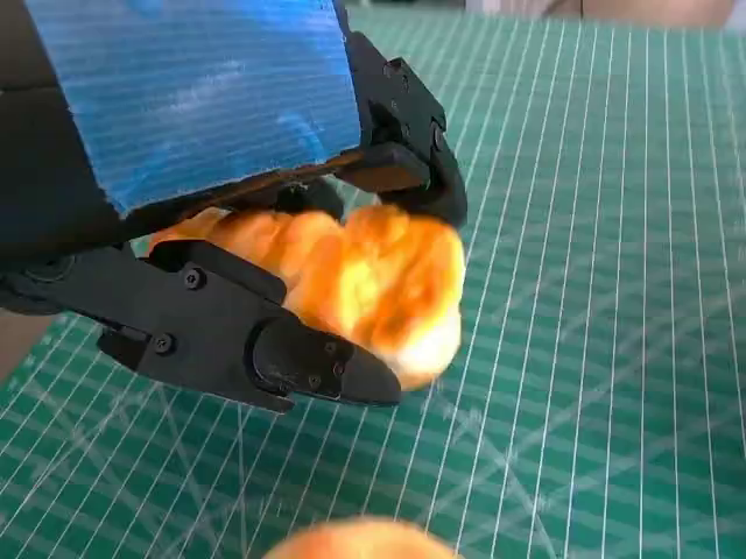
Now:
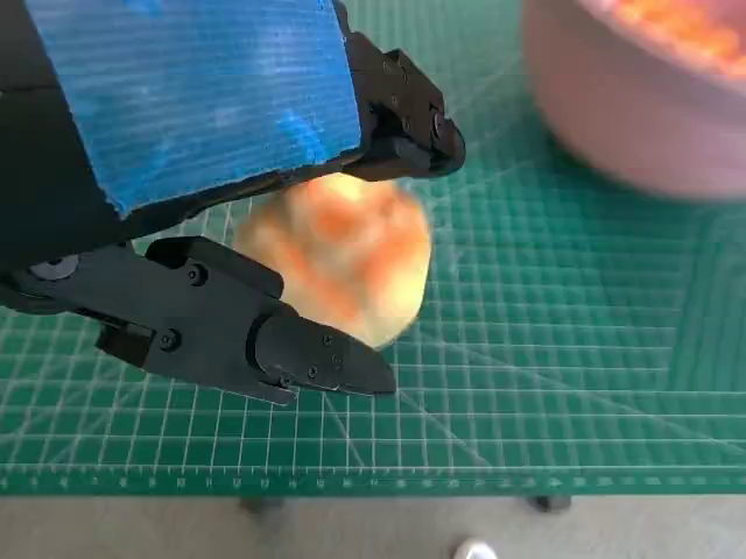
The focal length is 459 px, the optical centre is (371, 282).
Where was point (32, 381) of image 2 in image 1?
out of view
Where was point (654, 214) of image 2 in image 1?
out of view
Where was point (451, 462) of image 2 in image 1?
out of view
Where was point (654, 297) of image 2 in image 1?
out of view
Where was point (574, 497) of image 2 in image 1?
out of view
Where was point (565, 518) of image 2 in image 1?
out of view
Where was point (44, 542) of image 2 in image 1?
out of view
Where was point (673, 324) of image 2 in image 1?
out of view
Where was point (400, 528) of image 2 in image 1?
out of view
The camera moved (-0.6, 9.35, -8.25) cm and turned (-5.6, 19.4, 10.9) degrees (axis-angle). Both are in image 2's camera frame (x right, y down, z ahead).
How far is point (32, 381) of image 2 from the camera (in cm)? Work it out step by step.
Same point in image 1: out of view, so can't triangulate
Estimated depth ≈ 17.0 cm
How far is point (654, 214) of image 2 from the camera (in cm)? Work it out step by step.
Same point in image 1: out of view, so can't triangulate
Estimated depth ≈ 24.8 cm
